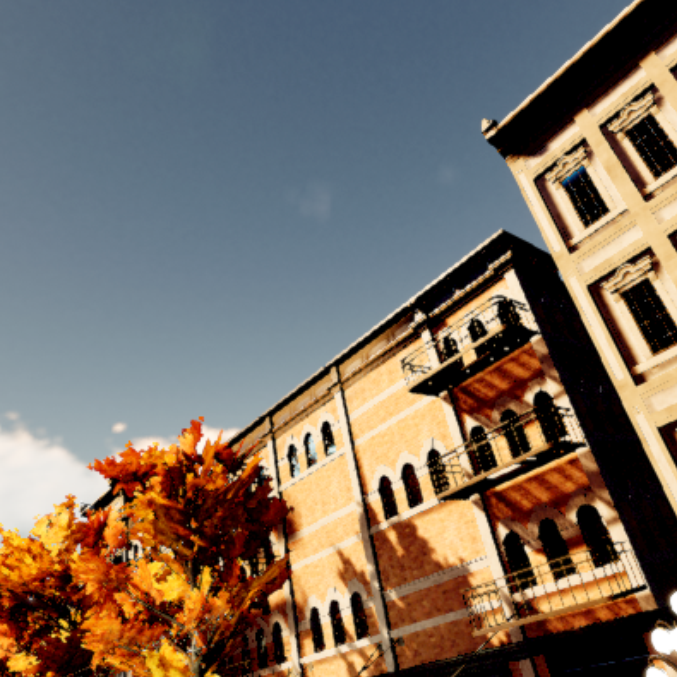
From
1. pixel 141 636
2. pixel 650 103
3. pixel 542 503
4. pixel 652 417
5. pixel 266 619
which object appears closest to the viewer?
pixel 652 417

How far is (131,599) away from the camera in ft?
50.1

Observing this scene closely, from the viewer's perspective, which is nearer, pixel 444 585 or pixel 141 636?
pixel 444 585

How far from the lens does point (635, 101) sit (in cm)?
1030

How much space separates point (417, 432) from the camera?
1488cm

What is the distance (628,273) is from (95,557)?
13.2 metres

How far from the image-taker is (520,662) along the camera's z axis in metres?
11.4

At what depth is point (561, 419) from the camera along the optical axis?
11780 millimetres

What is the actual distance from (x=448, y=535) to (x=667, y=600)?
491cm

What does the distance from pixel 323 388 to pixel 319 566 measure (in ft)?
17.5

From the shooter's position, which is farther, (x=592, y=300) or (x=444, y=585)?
(x=444, y=585)

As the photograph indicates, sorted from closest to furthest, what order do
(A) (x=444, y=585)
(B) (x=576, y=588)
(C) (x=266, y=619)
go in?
(B) (x=576, y=588)
(A) (x=444, y=585)
(C) (x=266, y=619)

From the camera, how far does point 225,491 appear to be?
1471cm

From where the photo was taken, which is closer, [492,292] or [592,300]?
[592,300]

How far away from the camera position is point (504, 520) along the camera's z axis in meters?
12.3

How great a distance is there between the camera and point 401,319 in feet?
52.8

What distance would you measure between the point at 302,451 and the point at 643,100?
14.2 m

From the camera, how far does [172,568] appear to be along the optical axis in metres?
14.8

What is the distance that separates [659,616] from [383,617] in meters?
7.24

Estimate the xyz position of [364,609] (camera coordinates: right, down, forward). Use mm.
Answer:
(787, 7242, 15392)

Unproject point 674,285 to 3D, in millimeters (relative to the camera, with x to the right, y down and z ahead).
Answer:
(6087, -962, 9256)

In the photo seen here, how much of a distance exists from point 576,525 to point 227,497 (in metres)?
8.66

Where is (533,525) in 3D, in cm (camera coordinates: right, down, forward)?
(425, 400, 1175)
